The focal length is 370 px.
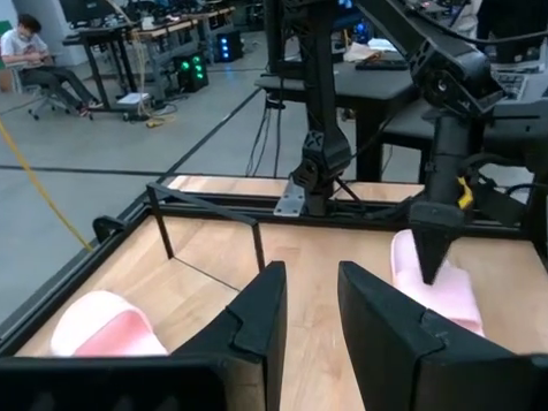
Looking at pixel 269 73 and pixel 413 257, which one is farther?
pixel 269 73

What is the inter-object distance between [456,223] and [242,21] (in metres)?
6.684

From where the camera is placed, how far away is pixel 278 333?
75mm

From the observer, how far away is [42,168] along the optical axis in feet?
10.891

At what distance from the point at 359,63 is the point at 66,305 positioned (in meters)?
1.025

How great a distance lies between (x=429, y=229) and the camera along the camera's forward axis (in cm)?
43.0

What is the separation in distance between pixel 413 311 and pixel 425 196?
1.374ft

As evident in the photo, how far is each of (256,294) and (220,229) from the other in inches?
26.10

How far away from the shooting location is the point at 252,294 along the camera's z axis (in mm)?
81

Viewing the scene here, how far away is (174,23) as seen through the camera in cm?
485.2

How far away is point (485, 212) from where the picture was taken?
444 mm

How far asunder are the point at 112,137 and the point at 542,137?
4.051 meters

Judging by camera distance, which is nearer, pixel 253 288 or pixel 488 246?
pixel 253 288

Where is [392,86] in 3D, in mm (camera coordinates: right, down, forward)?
(311, -312, 980)

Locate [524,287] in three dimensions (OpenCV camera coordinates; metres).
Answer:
(0.365, 0.119, 0.535)

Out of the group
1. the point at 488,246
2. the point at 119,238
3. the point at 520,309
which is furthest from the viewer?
the point at 119,238

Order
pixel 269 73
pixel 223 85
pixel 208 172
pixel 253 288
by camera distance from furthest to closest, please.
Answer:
pixel 223 85 > pixel 208 172 > pixel 269 73 > pixel 253 288

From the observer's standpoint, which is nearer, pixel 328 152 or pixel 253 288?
pixel 253 288

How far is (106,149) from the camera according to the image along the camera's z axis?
11.775ft

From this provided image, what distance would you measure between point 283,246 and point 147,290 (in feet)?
0.806

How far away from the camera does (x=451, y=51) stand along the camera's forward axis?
41.9cm

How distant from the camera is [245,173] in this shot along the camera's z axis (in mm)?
2896

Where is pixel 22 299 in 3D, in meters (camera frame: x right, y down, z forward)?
(-1.277, 0.479, 1.872)
